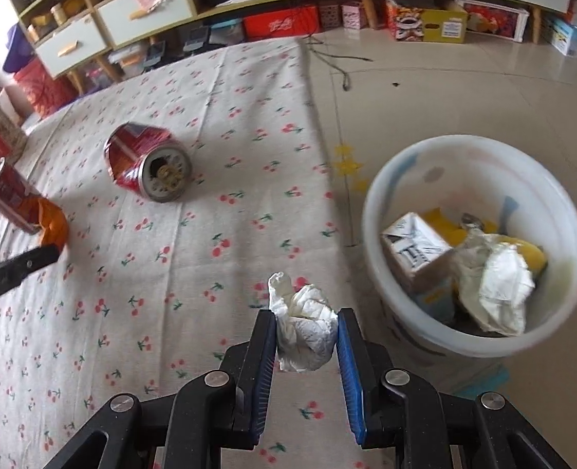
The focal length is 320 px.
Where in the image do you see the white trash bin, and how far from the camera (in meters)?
[475, 237], 0.219 meters

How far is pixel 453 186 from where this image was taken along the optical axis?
28.4cm

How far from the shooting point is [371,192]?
23.3 centimetres

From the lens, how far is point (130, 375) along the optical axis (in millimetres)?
175

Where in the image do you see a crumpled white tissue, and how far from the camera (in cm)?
(305,322), 11.4 cm

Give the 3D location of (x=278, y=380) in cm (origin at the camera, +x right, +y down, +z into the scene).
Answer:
(-0.6, 8.1, 16.4)

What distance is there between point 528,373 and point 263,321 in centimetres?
51.3

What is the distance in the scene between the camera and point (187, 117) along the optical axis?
30.8 cm

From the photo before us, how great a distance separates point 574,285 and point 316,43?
1095mm

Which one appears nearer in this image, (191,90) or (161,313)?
(161,313)

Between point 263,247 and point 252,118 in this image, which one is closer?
point 263,247

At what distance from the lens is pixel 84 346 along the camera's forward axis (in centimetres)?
19.3

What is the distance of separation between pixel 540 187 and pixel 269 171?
240 millimetres

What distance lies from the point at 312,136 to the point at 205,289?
15.4 cm

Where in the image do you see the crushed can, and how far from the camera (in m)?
[148, 170], 0.218 m

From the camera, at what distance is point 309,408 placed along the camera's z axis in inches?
6.01

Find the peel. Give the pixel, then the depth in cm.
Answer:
[53, 224], 23.5 cm

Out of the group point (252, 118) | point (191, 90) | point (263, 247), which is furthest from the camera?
point (191, 90)

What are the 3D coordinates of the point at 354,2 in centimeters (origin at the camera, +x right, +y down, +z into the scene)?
(23.2, -86.7, 93.1)

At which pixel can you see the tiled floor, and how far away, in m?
[485,83], 0.742 m

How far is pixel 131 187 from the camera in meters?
0.224

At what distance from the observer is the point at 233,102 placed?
0.305 meters

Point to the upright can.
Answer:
(10,196)
